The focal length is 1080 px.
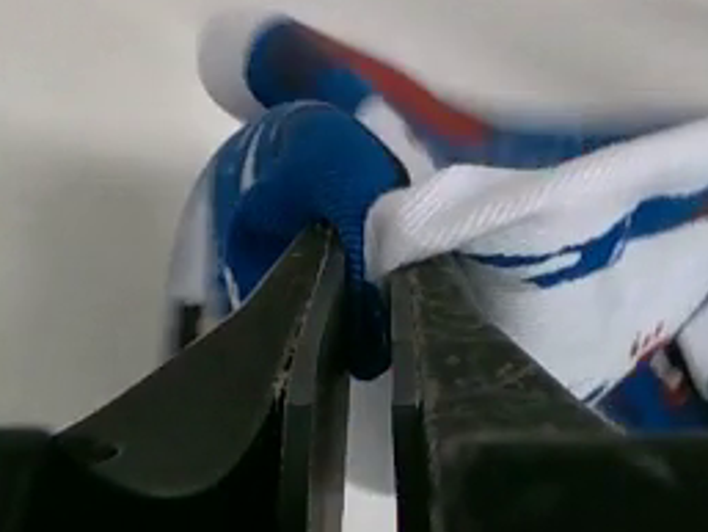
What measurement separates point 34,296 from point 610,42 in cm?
23.3

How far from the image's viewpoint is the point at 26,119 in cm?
34.7

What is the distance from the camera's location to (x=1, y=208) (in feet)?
1.124

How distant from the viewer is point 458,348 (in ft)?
0.322

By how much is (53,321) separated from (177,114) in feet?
0.254

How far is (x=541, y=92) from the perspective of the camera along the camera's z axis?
0.402 metres

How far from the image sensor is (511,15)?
402mm

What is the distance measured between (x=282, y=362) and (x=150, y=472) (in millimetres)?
55

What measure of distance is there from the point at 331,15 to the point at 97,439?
1.048 ft

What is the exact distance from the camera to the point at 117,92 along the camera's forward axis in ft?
1.169

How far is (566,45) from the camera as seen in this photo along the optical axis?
40.8cm

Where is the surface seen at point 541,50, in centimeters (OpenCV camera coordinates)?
(7.2, -8.2, 40.4)

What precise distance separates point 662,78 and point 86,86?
0.726 feet

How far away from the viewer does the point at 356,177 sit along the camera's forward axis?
0.504 feet

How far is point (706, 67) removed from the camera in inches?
16.78

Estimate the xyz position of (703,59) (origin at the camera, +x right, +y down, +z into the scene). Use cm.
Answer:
(14.3, -8.4, 42.6)

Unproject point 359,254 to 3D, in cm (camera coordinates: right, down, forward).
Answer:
(0.1, -0.2, 14.0)
